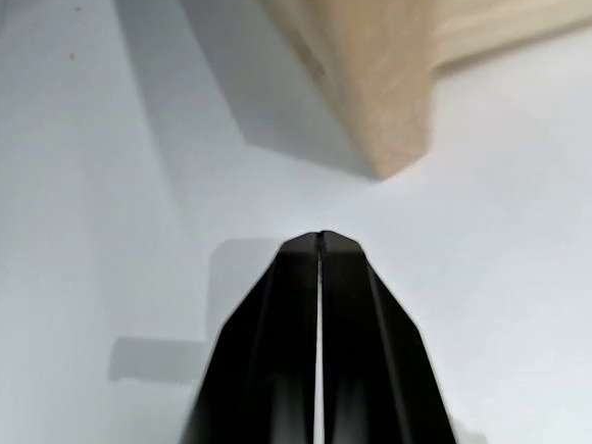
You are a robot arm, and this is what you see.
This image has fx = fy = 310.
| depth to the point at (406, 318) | 0.07 m |
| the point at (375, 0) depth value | 0.07 m |
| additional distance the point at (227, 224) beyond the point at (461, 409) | 0.05 m |
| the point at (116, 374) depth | 0.13 m |
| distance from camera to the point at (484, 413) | 0.10 m |
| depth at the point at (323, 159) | 0.15 m |
